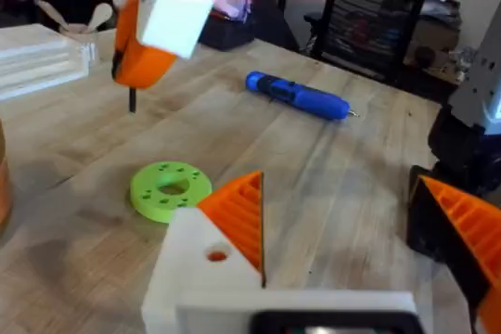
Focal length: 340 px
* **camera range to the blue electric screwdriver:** 64.1 centimetres
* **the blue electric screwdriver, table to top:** 4.0 centimetres
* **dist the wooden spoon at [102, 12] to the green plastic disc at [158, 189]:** 40.9 centimetres
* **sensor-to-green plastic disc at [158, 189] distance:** 37.5 centimetres
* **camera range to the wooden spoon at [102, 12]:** 59.8 centimetres
